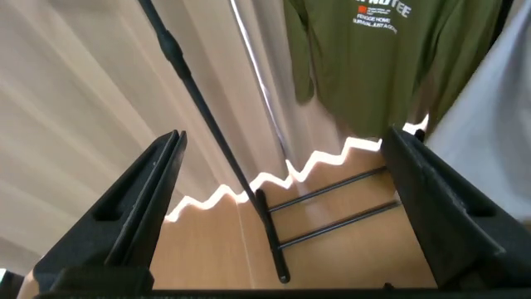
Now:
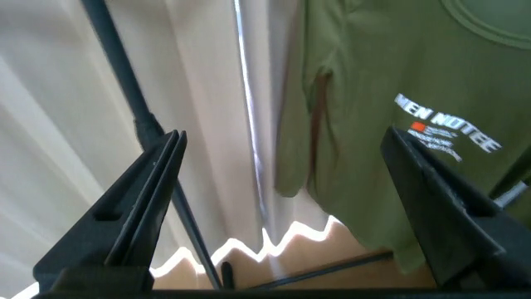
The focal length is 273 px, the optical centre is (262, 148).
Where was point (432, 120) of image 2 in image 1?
[369, 1]
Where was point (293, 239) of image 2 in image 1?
[315, 166]
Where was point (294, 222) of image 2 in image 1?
[314, 151]
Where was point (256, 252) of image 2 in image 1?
[283, 180]
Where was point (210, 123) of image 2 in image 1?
[220, 62]
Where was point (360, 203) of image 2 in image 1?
[347, 100]
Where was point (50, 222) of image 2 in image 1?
[119, 165]
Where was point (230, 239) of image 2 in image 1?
[260, 173]
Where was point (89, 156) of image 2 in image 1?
[136, 100]
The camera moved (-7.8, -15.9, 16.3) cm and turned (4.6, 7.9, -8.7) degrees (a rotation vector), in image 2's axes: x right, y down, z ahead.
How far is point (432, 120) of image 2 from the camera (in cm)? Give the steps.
Same point in image 1: (369, 1)
Lens distortion: small
Corrected for the turn = (369, 1) rotated by (-4.6, -7.9, 8.7) degrees = (342, 48)
Parallax in x = 342 − 432 = -90 px
Pixels from centre = 342 − 262 = 80 px
Depth = (focal length × move right − pixels from centre × move ahead) ÷ parallax = (273 × (-7.8) − 80 × 16.3) ÷ (-90) = (-2129.4 − 1304) ÷ (-90) = -3433.4 ÷ (-90) = 38.1 cm
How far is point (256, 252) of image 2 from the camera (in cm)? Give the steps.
Same point in image 1: (283, 180)
Lens distortion: small
Corrected for the turn = (283, 180) rotated by (-4.6, -7.9, 8.7) degrees = (239, 202)
Parallax in y = 202 − 252 = -50 px
Pixels from centre = 202 − 148 = 54 px
Depth = (focal length × move down − pixels from centre × move ahead) ÷ parallax = (273 × (-15.9) − 54 × 16.3) ÷ (-50) = (-4340.7 − 880.2) ÷ (-50) = -5220.9 ÷ (-50) = 104.4 cm
